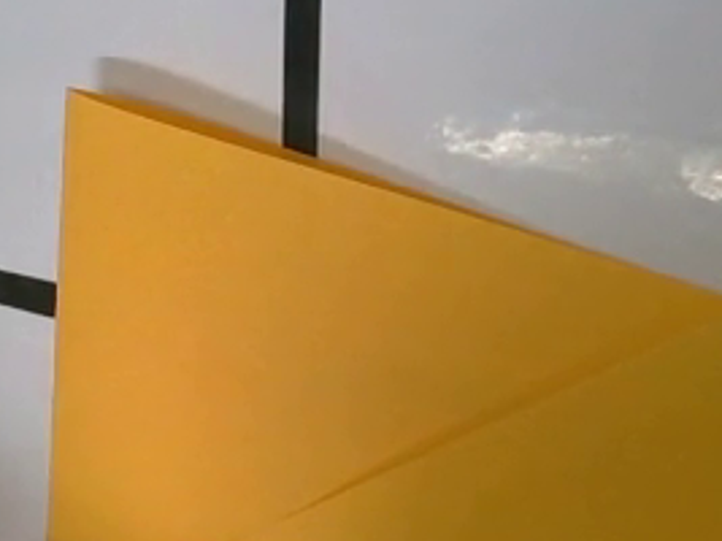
The z-distance from the camera to the paper at [523, 539] is 0.076 m.
Pixel [125, 355] lies at a distance from the paper at [523, 539] of about 0.046 m.
The camera is separated from pixel [196, 255] by 0.096 m.
